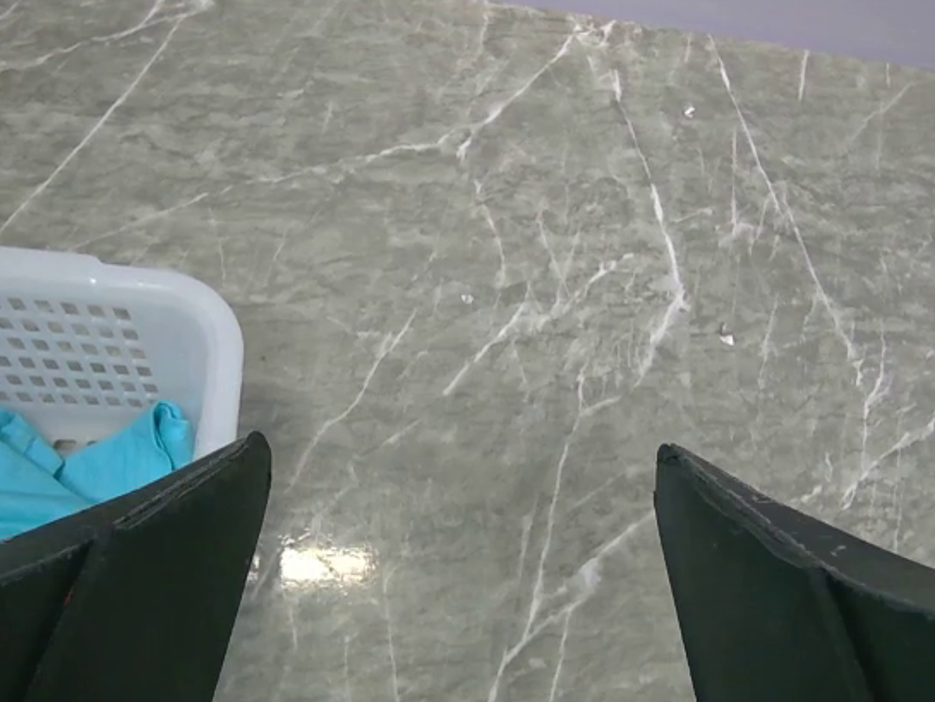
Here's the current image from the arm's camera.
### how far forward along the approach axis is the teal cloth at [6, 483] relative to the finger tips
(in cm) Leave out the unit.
7.3

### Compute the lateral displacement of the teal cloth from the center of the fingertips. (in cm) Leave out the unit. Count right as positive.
-21.6

